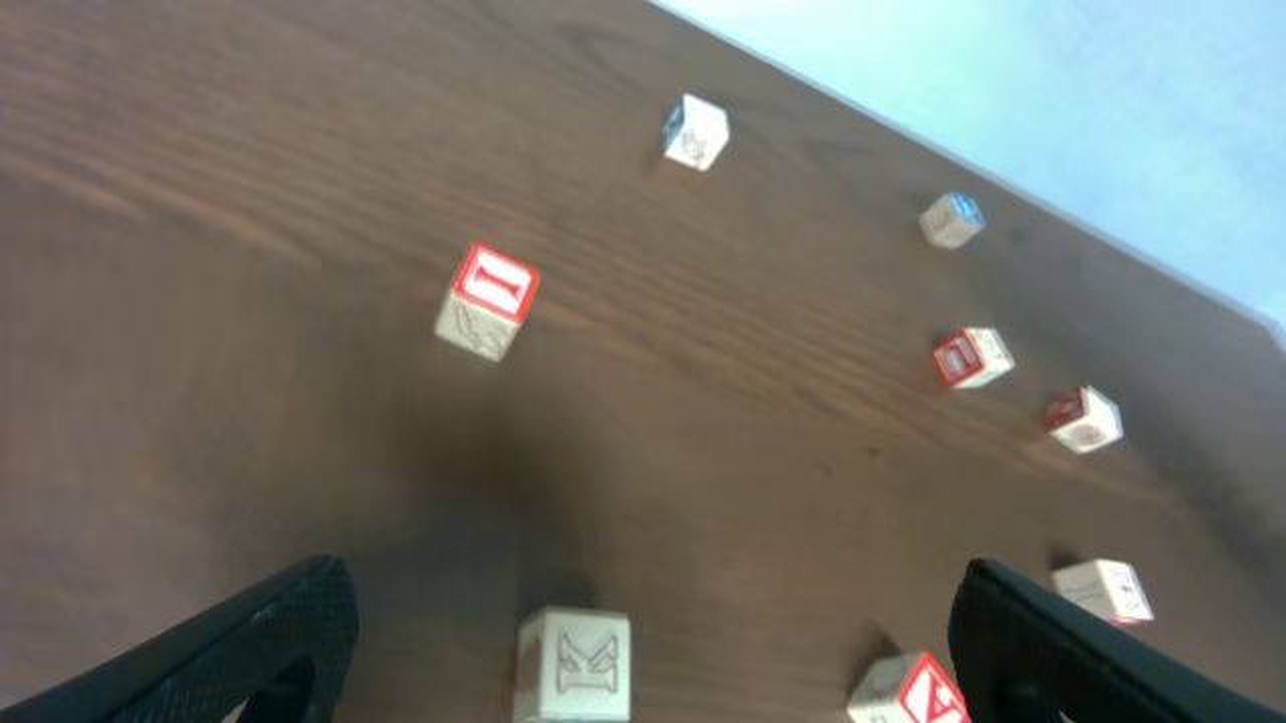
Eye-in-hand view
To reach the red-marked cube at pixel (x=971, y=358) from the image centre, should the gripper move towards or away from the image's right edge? Towards.
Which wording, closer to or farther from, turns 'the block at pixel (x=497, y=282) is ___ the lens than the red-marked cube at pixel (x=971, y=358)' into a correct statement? Closer to.
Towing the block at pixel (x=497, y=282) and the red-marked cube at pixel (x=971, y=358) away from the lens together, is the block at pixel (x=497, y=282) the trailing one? Yes.
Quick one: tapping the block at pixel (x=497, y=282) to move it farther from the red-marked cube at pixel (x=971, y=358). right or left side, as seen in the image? Right.
